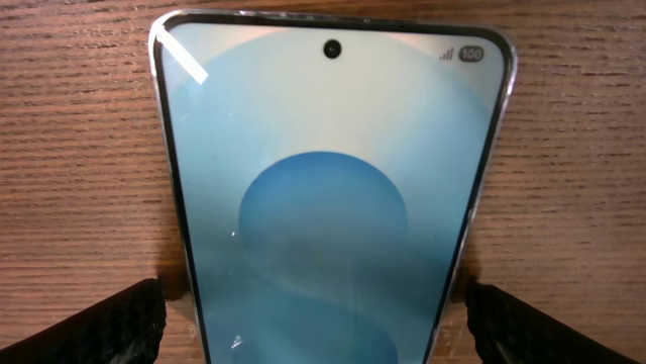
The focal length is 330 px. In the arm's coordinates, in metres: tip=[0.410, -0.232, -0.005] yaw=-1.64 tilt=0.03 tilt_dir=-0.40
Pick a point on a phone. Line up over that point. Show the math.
Phone: at (333, 111)
Where the gripper would land: (320, 298)
Error right in the image ≈ 0.002 m
Error up in the image ≈ 0.054 m
Image right, in the arm's axes = (cos(yaw), sin(yaw)) = (cos(-1.64), sin(-1.64)) = (-0.069, -0.998)
Image up, in the arm's axes = (-sin(yaw), cos(yaw)) = (0.998, -0.069)
Move = error right * image right + error up * image up = 0.002 * (-0.069, -0.998) + 0.054 * (0.998, -0.069) = (0.054, -0.006) m
New position = tip + move = (0.410, -0.232) + (0.054, -0.006) = (0.464, -0.238) m
Distance to move = sqrt(0.054^2 + (-0.006)^2) = 0.054 m
Lined up before the move (within 0.02 m)? 0.054 >= 0.02, so no
